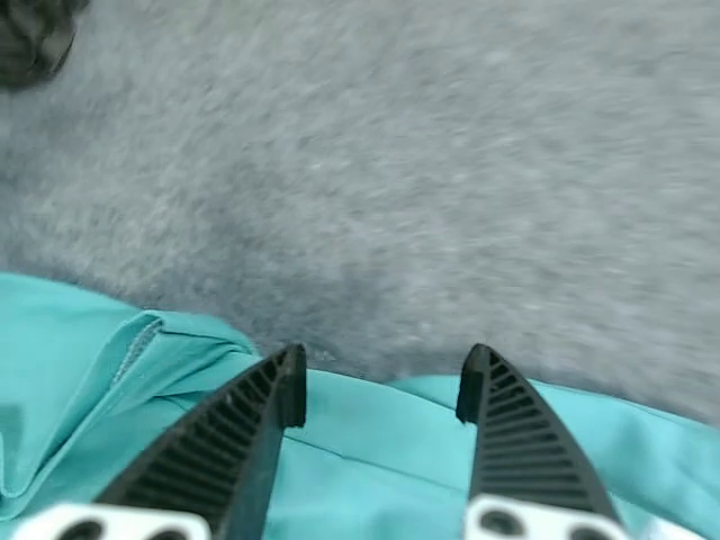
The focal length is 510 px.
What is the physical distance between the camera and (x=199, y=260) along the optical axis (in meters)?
0.231

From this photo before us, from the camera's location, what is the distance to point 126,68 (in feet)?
0.944

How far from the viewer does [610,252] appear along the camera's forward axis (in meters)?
0.215

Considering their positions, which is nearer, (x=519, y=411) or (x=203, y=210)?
(x=519, y=411)

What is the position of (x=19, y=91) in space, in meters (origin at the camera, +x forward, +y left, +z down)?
(0.287, 0.198, -0.102)

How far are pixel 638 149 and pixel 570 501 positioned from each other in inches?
8.05

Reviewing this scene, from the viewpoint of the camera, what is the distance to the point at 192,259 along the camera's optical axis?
23.2 centimetres

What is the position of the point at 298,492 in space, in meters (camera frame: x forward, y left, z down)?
(0.181, 0.025, 0.079)

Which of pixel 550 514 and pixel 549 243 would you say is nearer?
pixel 550 514

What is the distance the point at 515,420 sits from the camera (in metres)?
0.098

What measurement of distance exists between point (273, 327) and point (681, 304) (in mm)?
165

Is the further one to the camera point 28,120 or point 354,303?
point 28,120

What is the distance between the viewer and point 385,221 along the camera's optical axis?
0.760 feet

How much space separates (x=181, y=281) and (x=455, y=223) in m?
0.125

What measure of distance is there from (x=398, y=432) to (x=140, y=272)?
0.136 metres

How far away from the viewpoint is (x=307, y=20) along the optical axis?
292 mm

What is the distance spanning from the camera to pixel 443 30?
0.916 feet
